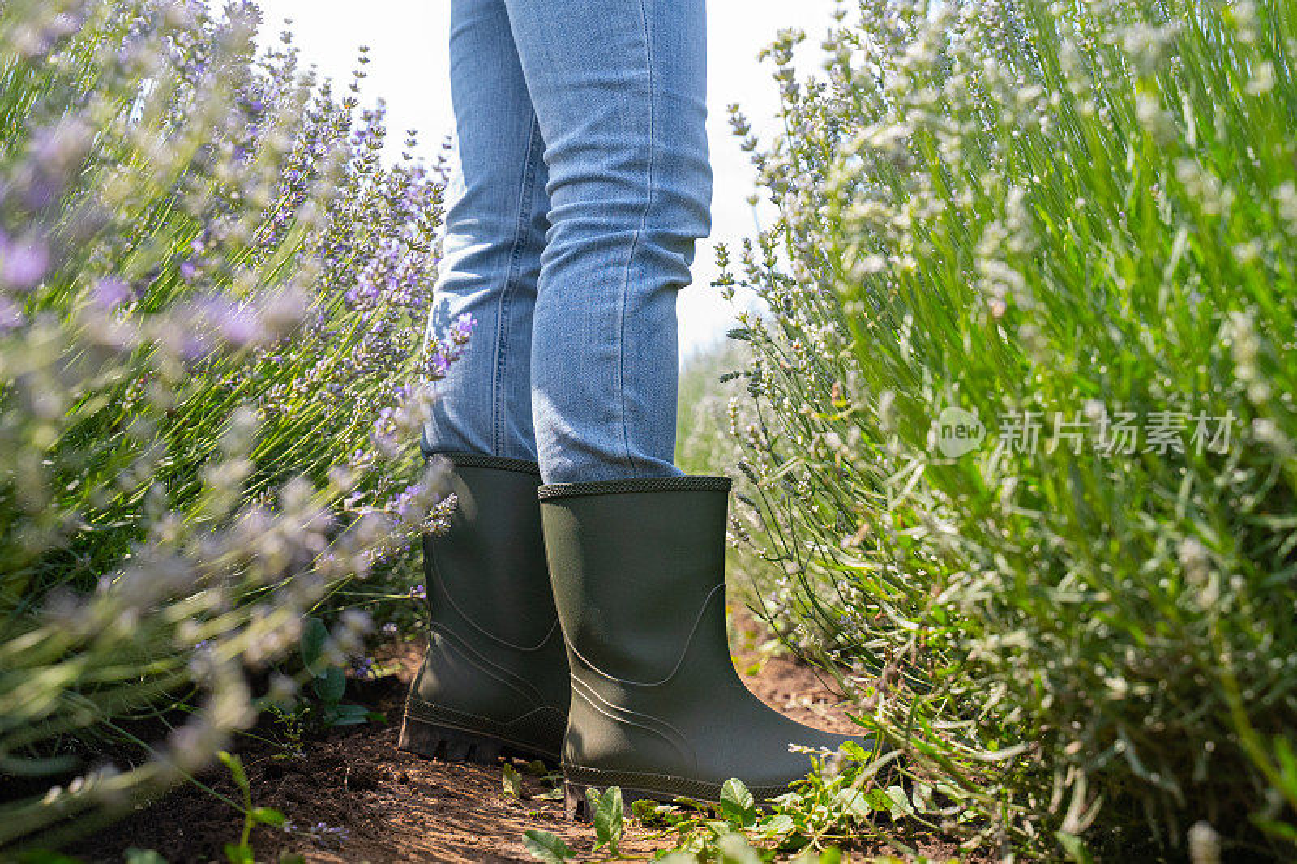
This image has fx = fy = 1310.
the green rubber boot near (x=659, y=645) width (cm) ... 13.0
estimated 3D distance, the green rubber boot near (x=659, y=645) to the boot sole near (x=657, y=796) (cm) ... 12.4
the green rubber boot near (x=659, y=645) size along longest axis (cm) ... 27.4
range to the boot sole near (x=657, y=796) (cm) ... 108.6
